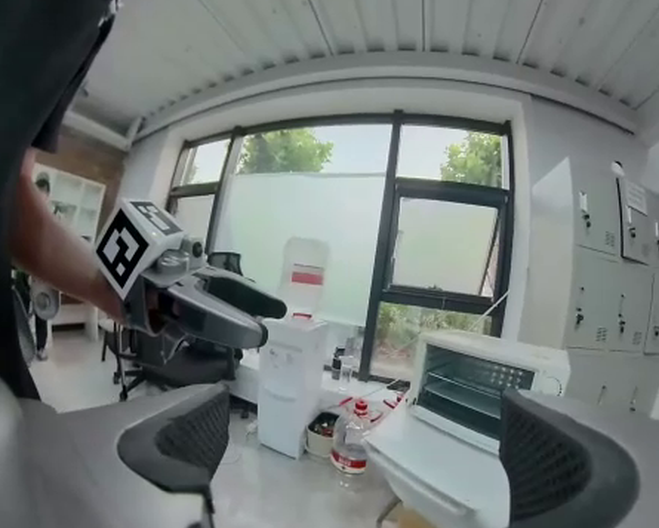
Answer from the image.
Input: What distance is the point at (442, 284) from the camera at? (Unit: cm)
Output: That's 163.3 cm.
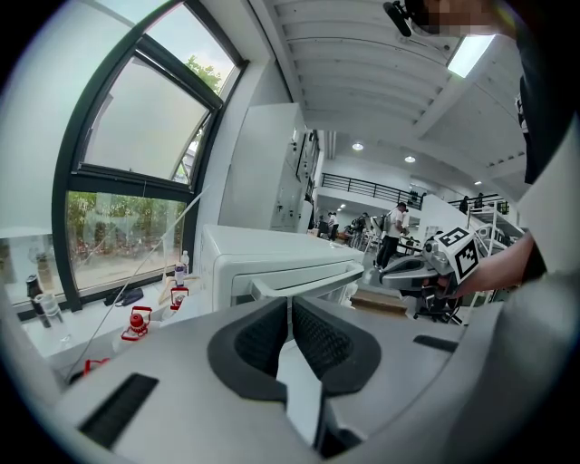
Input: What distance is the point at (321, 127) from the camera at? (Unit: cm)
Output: That's 203.8 cm.
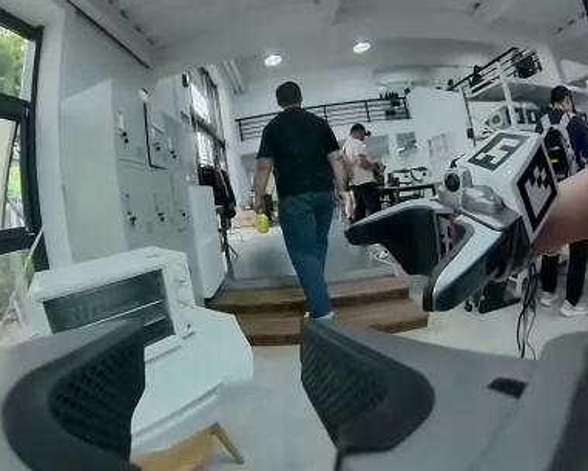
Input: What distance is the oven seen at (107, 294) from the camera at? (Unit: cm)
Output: That's 64.3 cm.
